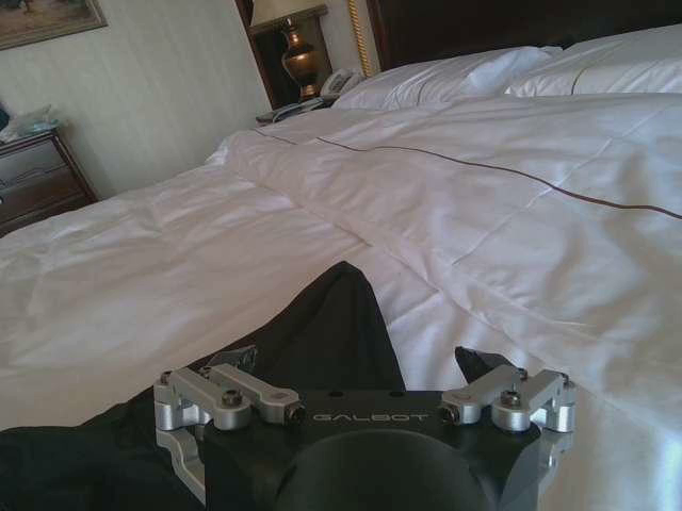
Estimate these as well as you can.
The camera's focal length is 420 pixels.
what's the gap in depth from the spot at pixel (93, 385) to the spot at pixel (72, 343)
A) 47 millimetres
B) 24 millimetres
C) 94 millimetres
D) 189 millimetres
C)
what's the gap in depth from the spot at pixel (417, 364) to the spot at pixel (82, 188)
A) 1092 millimetres
B) 2316 millimetres
B)
what's the gap in depth from the spot at pixel (546, 261) to the spot at pixel (133, 163)
A) 2831 millimetres
B) 666 millimetres
C) 1079 millimetres
D) 1748 millimetres
A)
